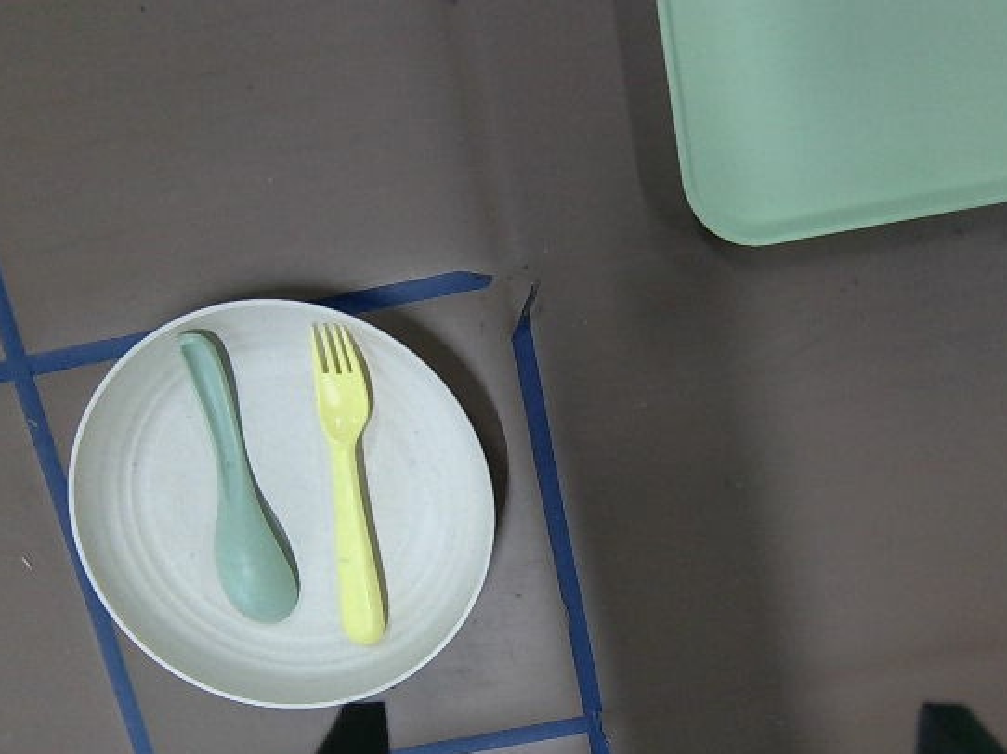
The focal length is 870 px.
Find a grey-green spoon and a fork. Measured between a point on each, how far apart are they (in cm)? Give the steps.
Grey-green spoon: pixel (257, 574), depth ~ 43.3 cm
Fork: pixel (340, 376), depth ~ 41.0 cm
Gap in the image plane ~ 10.8 cm
Depth gap = 43.3 - 41.0 = 2.3 cm
Straight-line distance = sqrt(gap in the image plane**2 + depth gap**2) = sqrt(10.8**2 + 2.3**2) = 11.0 cm
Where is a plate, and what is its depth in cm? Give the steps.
Pixel: (142, 459)
Edges: (69, 503), (493, 503)
Span in pixels = 493 - 69 = 424 px
True span ~ 20.1 cm
Distance from the camera = focal length * true span / span in pixels = 870 * 20.1 / 424 = 41.2 cm
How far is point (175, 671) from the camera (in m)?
0.431
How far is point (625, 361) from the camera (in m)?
0.426
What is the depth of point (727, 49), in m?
0.391
